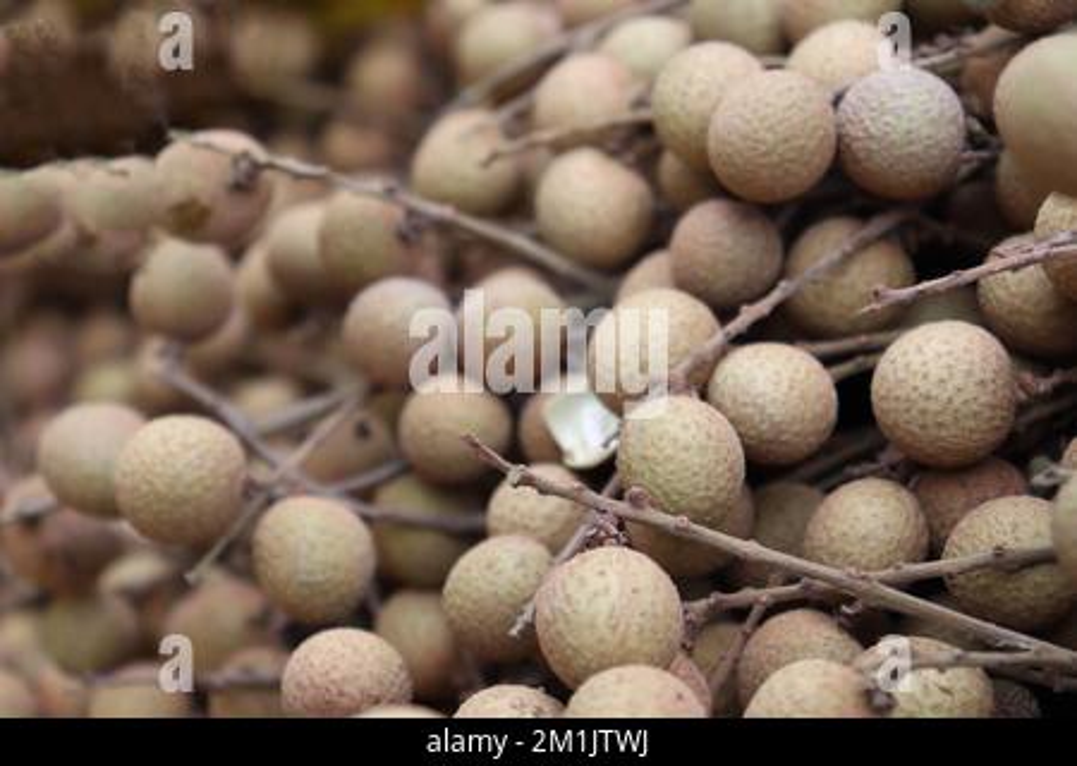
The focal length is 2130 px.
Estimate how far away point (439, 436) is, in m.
0.42
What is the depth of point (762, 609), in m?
0.36
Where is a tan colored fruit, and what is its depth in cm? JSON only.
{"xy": [944, 393], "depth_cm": 36.6}
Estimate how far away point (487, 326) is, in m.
0.43
